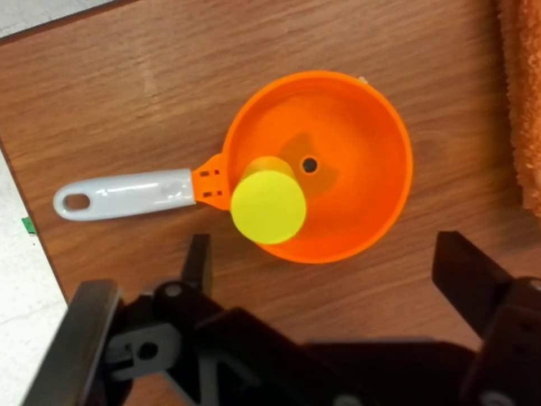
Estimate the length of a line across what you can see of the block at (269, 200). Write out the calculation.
Real size ≈ 2.9 cm
Endpoints: (232, 219), (299, 185)
Size in pixels = √((299 − 232)² + (219 − 185)²) = 75 px
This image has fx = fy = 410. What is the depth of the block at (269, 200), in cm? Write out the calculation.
Depth = focal length × real size / size in pixels = 410 × 2.9 / 75 = 15.9 cm
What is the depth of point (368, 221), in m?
0.20
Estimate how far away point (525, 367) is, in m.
0.08
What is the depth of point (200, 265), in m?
0.13
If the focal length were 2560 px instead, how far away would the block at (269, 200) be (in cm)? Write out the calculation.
Depth = focal length × real size / size in pixels = 2560 × 2.9 / 75 = 99.0 cm
